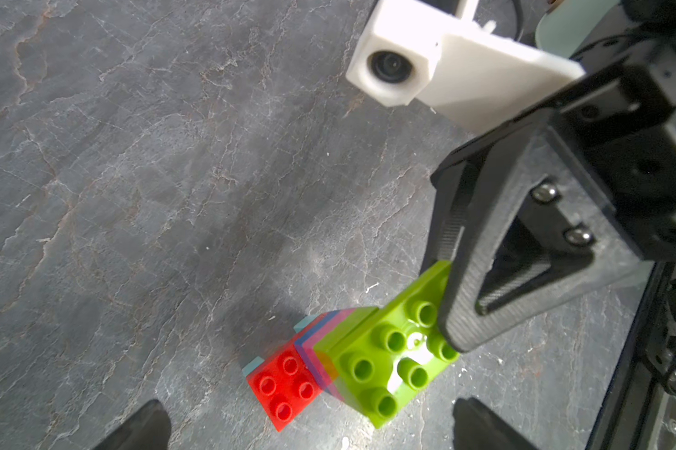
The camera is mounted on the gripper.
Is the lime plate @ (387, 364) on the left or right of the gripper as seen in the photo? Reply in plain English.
Easy: right.
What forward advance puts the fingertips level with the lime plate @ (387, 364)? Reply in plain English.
The lime plate @ (387, 364): 2.2 cm.
